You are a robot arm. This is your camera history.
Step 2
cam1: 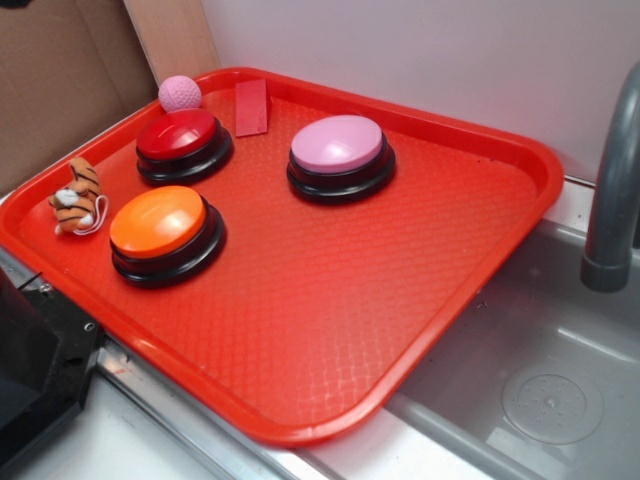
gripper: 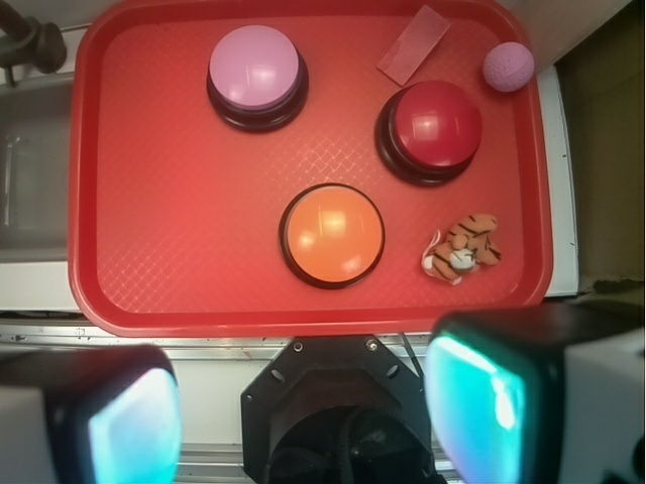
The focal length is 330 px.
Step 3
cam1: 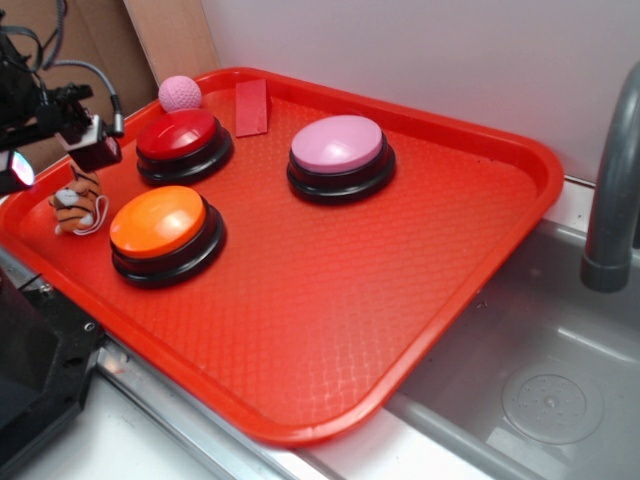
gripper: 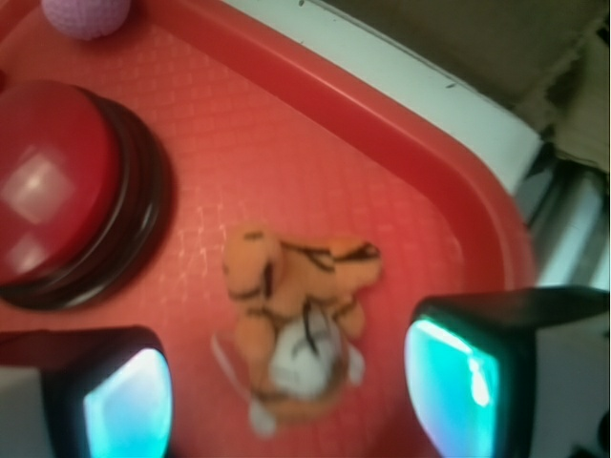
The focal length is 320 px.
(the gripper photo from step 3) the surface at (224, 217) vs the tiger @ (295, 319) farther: the surface at (224, 217)
